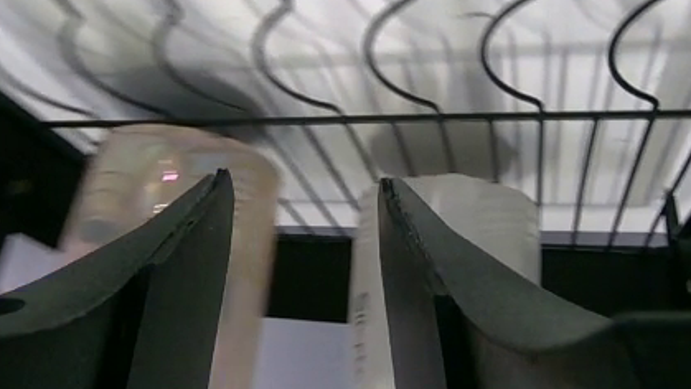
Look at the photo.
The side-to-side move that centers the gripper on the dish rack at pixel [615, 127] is 0.125 meters to the right.
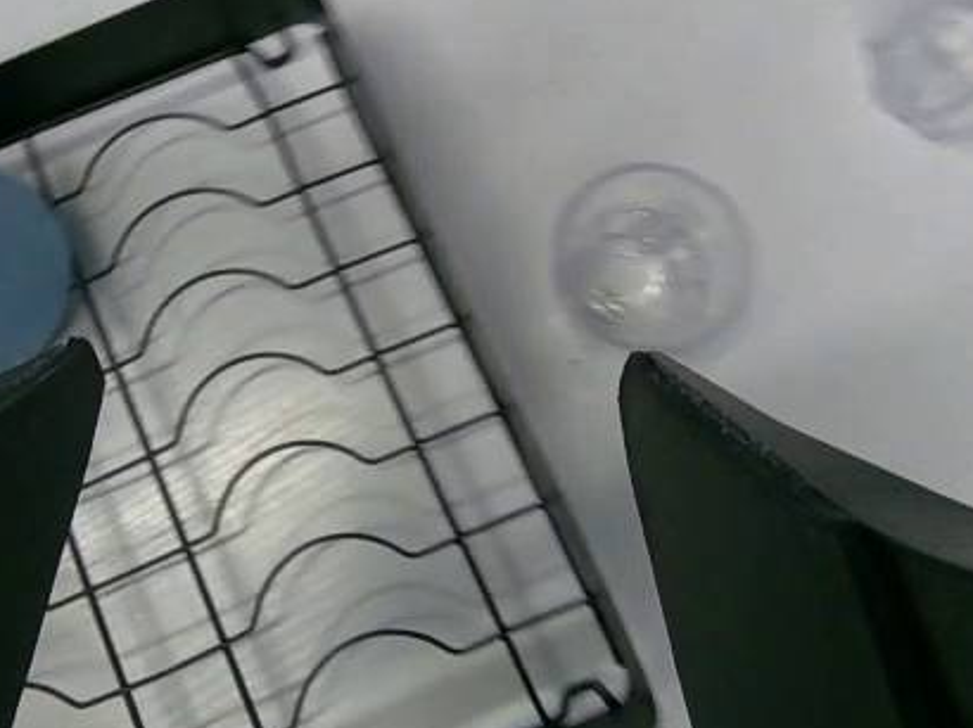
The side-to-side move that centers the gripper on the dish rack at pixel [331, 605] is 0.017 meters to the left.
